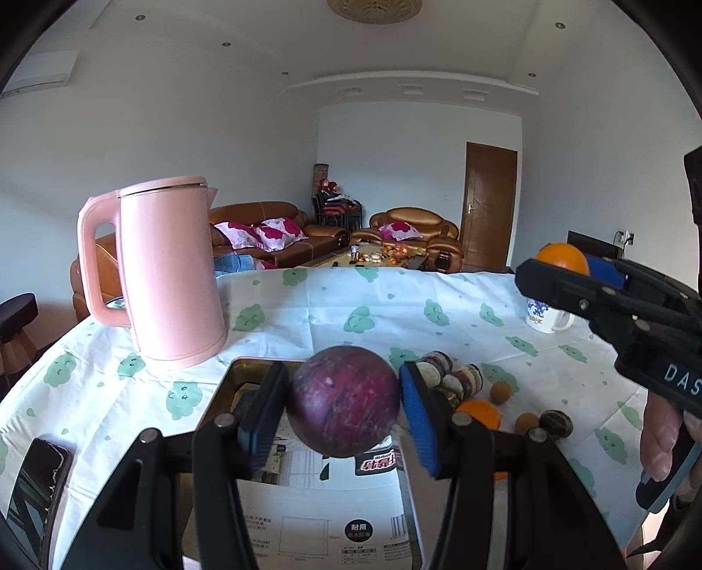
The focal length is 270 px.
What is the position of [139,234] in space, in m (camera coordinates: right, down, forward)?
(-0.224, -0.072, 0.226)

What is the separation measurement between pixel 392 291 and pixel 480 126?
14.726 feet

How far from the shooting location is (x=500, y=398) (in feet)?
0.81

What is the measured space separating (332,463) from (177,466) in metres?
0.16

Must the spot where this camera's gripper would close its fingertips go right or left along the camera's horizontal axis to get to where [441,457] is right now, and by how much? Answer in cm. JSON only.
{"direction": "right", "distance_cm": 2.9}

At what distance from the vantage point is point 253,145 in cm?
293.3

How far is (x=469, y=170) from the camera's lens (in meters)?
3.61

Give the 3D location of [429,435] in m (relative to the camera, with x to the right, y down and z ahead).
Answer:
(0.027, 0.042, 0.073)

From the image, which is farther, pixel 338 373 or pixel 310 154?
pixel 310 154

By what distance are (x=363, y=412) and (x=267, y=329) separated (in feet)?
1.05

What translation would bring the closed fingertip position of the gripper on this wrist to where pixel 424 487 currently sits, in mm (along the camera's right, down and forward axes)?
(65, 114, 37)

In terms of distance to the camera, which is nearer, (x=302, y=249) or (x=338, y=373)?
(x=338, y=373)

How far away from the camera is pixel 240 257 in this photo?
5.085 feet

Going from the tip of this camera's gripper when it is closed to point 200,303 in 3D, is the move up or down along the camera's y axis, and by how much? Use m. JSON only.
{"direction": "up", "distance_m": 0.031}

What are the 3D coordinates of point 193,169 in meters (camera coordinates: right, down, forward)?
(-1.556, -1.352, 2.234)

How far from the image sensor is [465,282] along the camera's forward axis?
51.0 cm

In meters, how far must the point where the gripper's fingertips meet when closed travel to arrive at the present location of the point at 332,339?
0.25

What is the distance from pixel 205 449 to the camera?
0.06 meters

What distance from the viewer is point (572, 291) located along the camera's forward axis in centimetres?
8.3

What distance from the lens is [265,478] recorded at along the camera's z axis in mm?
169

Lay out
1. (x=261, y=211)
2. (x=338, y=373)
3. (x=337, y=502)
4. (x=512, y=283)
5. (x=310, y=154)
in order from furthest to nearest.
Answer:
1. (x=310, y=154)
2. (x=261, y=211)
3. (x=512, y=283)
4. (x=337, y=502)
5. (x=338, y=373)

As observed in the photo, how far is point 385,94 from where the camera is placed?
3.36 meters

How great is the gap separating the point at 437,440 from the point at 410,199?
14.718ft

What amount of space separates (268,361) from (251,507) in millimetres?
141

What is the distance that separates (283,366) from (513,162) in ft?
15.64

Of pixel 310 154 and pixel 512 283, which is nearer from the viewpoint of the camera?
pixel 512 283

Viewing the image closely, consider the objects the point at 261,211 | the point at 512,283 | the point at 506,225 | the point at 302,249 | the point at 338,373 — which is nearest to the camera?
the point at 338,373
